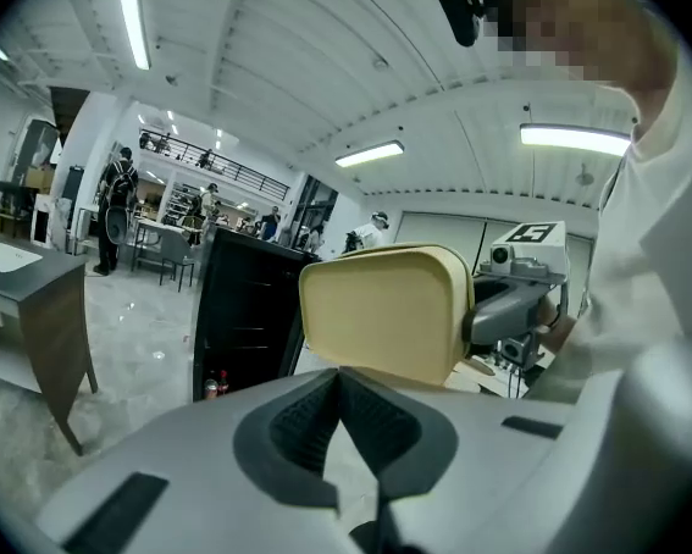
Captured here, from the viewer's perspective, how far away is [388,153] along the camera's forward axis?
207.5 centimetres

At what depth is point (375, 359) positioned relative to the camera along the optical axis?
0.496ft

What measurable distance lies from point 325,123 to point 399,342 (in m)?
3.15

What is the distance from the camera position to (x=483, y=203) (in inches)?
103.79

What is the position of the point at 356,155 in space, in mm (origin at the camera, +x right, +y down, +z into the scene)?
(168, -1726, 2339)

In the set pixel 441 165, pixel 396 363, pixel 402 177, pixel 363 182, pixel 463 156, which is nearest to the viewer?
pixel 396 363

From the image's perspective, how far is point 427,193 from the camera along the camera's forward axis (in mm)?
3382

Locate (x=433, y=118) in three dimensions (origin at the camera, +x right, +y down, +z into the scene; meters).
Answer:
(1.006, -1.772, 1.590)

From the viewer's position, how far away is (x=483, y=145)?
1640mm

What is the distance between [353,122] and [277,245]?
8.193 feet

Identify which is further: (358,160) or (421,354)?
(358,160)

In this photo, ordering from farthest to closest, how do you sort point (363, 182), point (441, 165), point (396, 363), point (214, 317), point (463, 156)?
point (363, 182)
point (441, 165)
point (463, 156)
point (214, 317)
point (396, 363)

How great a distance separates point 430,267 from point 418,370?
7.8cm

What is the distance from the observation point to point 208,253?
1.726 ft

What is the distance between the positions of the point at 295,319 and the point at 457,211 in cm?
342.9

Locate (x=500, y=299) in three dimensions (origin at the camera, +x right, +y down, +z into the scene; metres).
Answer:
(0.124, 0.018, 0.123)

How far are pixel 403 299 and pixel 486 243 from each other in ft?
11.70

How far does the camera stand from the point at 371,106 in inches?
67.76

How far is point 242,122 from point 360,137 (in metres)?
2.16

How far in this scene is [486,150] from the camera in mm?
1694

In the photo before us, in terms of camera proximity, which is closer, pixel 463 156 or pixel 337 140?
pixel 463 156

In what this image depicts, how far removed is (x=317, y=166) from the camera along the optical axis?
3.59m

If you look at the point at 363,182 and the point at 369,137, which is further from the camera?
the point at 363,182
